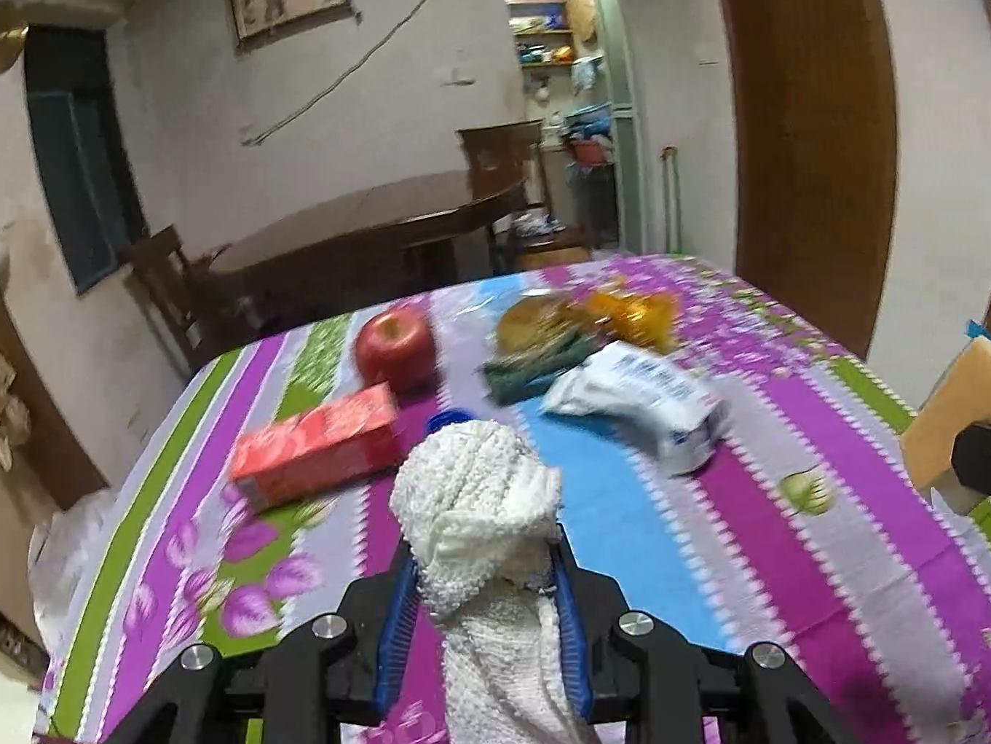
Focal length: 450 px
<question>The red apple: how wide in mm? Leave out the unit.</question>
<answer>70</answer>
<question>Tell me: the white knitted cloth or the red apple, which is nearer the camera?</question>
<answer>white knitted cloth</answer>
